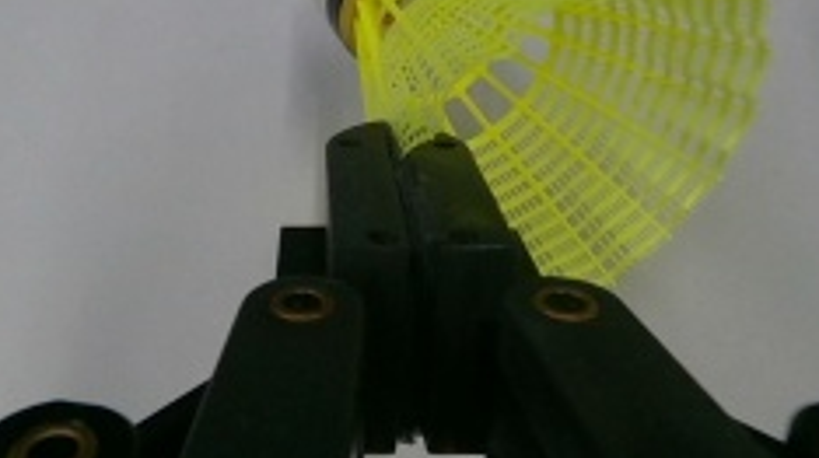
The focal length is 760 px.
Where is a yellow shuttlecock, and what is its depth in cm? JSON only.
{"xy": [582, 64], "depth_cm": 15.4}
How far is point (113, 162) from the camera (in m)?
0.182
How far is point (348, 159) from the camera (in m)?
0.104
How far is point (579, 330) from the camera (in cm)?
6.9
